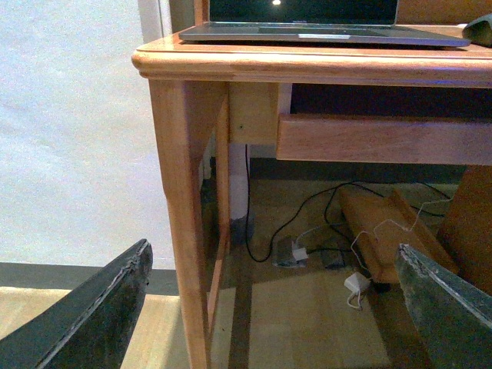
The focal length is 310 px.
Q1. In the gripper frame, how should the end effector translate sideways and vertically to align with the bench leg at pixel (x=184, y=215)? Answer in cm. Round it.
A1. 9 cm to the left, then 17 cm down.

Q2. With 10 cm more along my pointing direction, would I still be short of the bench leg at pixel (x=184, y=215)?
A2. Yes.

